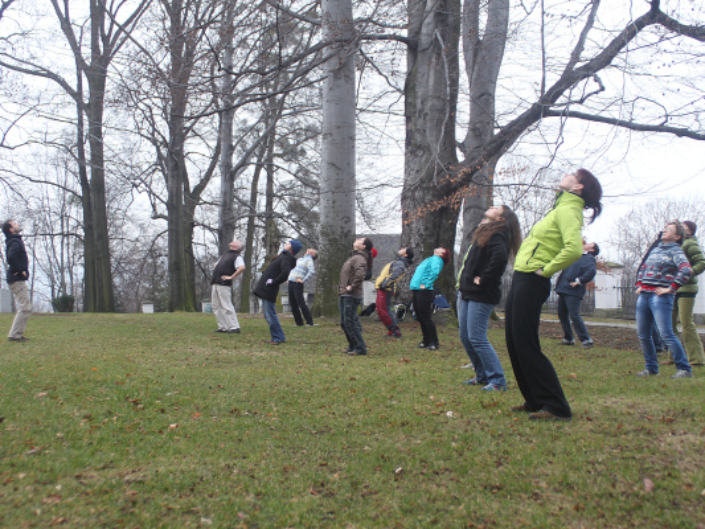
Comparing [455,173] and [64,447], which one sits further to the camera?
[455,173]

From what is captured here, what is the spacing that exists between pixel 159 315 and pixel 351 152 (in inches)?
313

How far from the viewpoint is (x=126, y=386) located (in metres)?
5.51

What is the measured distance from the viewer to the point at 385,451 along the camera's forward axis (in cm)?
387

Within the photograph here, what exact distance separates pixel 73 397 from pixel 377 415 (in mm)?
2715

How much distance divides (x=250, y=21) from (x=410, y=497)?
1034 centimetres

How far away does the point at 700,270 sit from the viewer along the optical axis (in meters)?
7.09

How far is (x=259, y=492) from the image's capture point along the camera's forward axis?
10.5ft

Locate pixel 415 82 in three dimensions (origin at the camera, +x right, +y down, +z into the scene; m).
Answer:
(1.46, -4.17, 12.95)

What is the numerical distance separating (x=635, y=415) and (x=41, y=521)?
4136mm

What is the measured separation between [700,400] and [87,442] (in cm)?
499

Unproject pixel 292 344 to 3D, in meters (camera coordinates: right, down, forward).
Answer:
(-1.00, 1.35, 9.52)

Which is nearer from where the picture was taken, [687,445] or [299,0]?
[687,445]

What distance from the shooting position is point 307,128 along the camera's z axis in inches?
924

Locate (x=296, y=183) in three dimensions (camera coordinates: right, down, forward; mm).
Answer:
(-2570, -3764, 26138)

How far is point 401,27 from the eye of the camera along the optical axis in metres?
11.4

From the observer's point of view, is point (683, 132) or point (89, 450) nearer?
point (89, 450)

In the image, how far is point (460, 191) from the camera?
457 inches

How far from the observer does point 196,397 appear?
528cm

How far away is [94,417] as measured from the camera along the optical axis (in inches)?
176

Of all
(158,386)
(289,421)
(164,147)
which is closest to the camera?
(289,421)

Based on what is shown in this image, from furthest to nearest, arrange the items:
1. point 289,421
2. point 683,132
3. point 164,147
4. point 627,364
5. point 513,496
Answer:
1. point 164,147
2. point 683,132
3. point 627,364
4. point 289,421
5. point 513,496

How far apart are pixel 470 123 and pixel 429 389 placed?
9.04 m
